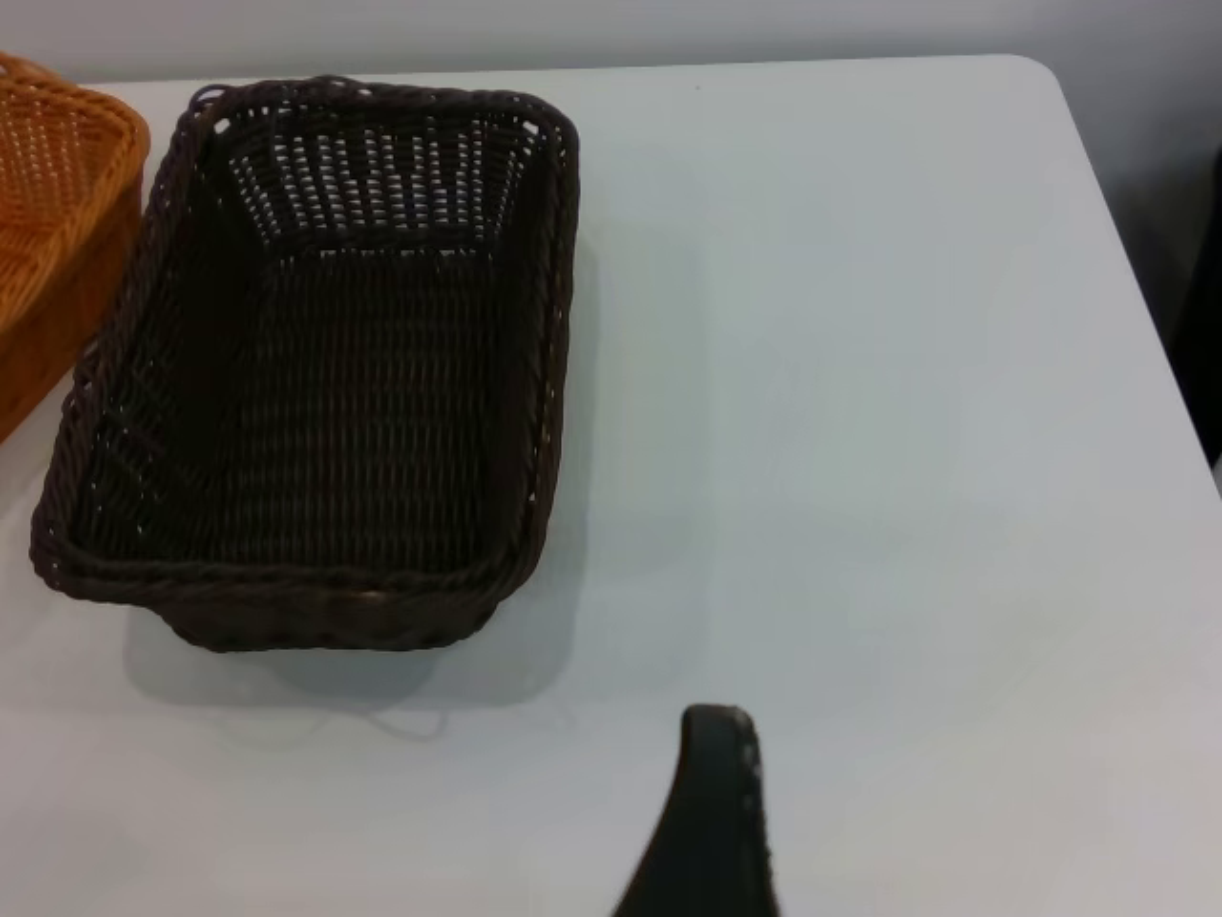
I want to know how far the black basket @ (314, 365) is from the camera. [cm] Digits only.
63.1
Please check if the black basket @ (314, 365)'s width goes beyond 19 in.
No.
